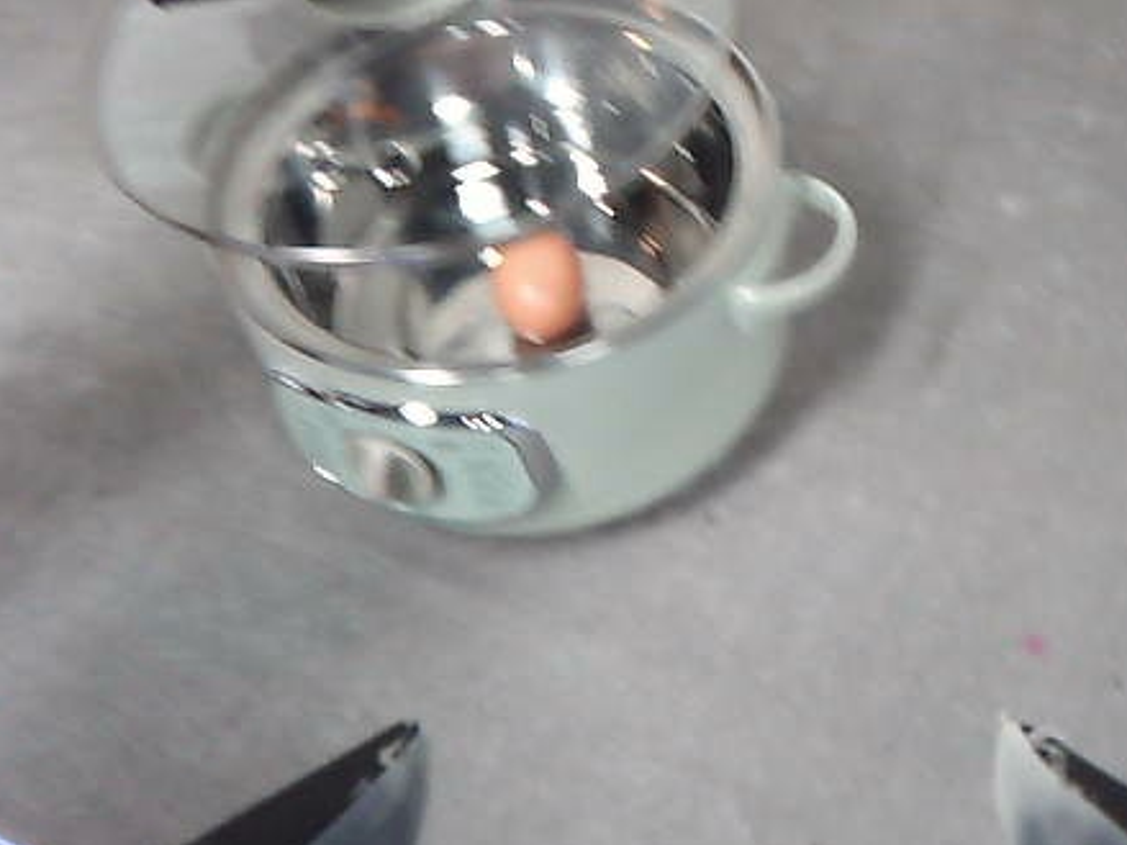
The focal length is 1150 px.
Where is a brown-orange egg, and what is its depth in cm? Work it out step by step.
Location: (542, 286)
Edge pixels: (494, 300), (585, 282)
Span in the image = sqrt((585 - 494)^2 + (300 - 282)^2) = 93 px
True span: about 4.1 cm
Distance = focal length * true span / span in the image = 1150 * 4.1 / 93 = 50.7 cm
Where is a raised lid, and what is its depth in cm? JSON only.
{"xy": [381, 96], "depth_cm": 52.0}
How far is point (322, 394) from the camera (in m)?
0.447
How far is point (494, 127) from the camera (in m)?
0.539
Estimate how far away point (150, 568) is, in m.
0.542
